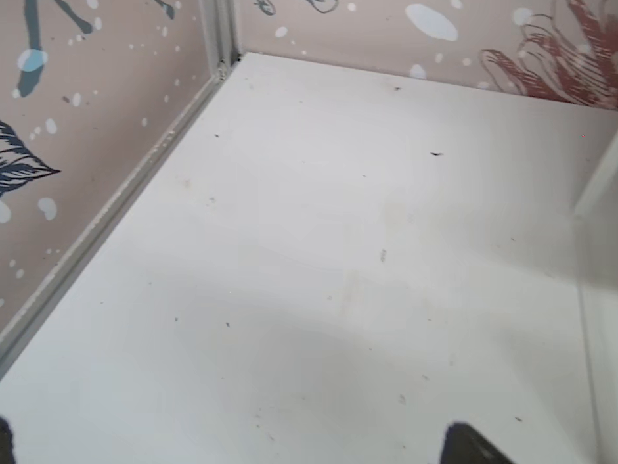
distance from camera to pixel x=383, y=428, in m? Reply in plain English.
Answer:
0.311 m, roughly.
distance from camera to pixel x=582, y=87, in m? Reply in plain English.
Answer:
0.537 m, roughly.
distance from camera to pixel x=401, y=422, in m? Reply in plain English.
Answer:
0.314 m, roughly.
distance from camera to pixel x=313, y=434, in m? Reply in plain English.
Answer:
0.305 m, roughly.
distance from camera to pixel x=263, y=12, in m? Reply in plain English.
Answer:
0.581 m, roughly.
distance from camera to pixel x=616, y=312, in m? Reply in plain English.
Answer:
0.368 m, roughly.
